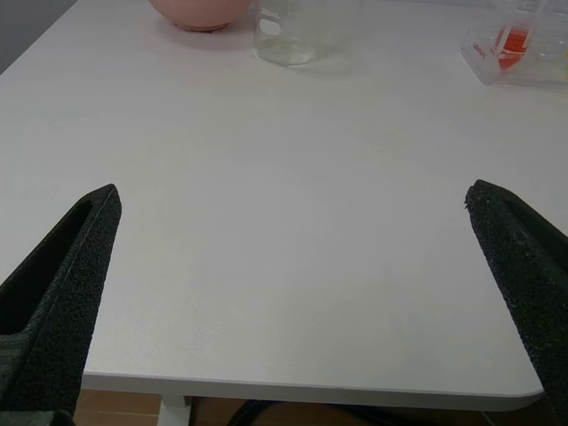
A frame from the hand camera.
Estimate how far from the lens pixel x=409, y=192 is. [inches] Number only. 13.0
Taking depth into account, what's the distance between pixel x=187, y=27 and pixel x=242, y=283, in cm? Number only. 37.5
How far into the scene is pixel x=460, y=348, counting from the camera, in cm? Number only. 23.9
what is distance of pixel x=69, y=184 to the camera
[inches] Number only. 12.0
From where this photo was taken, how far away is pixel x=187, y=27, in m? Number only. 0.513
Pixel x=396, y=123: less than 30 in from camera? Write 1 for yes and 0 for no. 1
